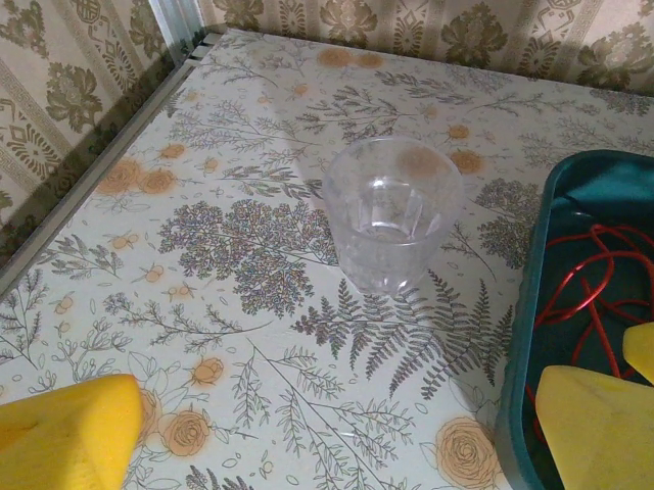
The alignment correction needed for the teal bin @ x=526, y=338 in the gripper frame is 0.10 m right and 0.06 m down.
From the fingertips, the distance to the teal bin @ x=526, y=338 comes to 0.15 m.
